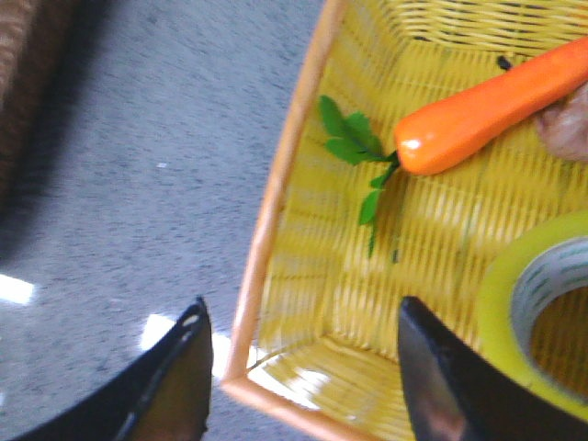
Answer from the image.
Input: Which side of the carrot located at [452, 128], left or right in the camera view, faces away from the tape located at [544, 265]? Answer in JSON.
Output: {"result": "left"}
Input: To make space for a caption beside the tape located at [544, 265], away from the carrot located at [452, 128], should the image be padded on the left or right edge? Answer in JSON.
Output: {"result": "right"}
